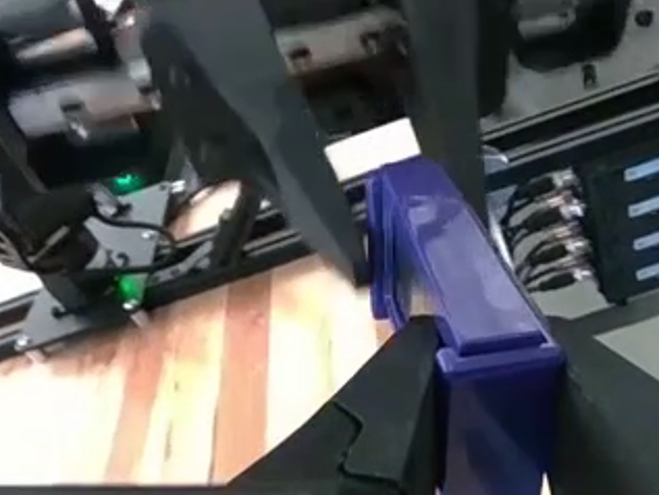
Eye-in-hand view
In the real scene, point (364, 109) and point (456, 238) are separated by 9.7 centimetres, point to point.
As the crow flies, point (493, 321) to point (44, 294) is 67.4 centimetres.
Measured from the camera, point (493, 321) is 9.0 centimetres away.
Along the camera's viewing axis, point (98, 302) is 65.7 centimetres out.
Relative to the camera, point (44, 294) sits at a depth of 69.5 centimetres.
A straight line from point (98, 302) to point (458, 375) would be 61.7 centimetres long.
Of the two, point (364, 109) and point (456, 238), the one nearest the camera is point (456, 238).
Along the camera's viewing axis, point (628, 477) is 6.5 centimetres out.
